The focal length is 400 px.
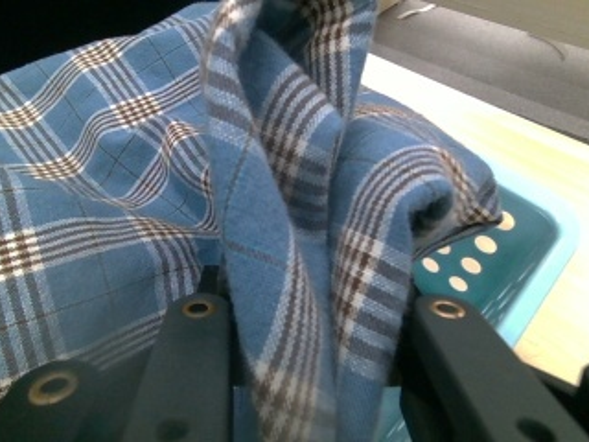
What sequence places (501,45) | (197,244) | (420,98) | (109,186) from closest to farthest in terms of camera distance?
1. (197,244)
2. (109,186)
3. (420,98)
4. (501,45)

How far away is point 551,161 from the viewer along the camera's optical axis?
0.939 ft

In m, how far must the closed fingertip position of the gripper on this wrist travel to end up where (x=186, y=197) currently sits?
0.04

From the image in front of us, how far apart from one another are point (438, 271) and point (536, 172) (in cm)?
13.2

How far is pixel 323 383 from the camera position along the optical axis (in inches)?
2.74

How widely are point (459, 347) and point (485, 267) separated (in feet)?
0.42

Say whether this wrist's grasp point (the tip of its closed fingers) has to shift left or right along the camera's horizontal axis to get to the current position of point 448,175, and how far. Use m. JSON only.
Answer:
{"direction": "right", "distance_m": 0.028}

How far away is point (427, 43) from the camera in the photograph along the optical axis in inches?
64.53

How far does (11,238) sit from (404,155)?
3.43 inches

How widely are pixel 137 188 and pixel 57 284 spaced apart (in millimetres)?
62

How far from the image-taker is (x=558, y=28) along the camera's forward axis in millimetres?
1185

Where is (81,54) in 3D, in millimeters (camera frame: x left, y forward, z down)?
(91, 163, -71)

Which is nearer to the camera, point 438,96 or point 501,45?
point 438,96

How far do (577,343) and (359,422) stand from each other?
183mm

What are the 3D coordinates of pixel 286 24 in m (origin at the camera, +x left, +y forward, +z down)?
(0.002, 0.078, -0.038)

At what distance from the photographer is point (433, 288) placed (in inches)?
8.24

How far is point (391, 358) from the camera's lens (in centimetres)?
7.4

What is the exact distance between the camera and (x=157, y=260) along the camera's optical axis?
0.334ft

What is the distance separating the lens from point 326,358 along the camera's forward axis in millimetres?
71

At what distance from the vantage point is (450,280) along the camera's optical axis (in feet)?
0.66

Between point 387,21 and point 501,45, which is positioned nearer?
point 501,45

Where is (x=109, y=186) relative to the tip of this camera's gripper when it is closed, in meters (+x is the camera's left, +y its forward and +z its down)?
(0.071, 0.036, -0.020)

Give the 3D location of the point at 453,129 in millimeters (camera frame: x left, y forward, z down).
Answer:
(-118, 307, -68)

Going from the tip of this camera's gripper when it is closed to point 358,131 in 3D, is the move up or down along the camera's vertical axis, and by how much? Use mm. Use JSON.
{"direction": "up", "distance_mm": 24}

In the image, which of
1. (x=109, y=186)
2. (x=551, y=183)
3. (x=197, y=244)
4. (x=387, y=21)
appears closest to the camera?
(x=197, y=244)

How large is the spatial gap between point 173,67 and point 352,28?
110 mm
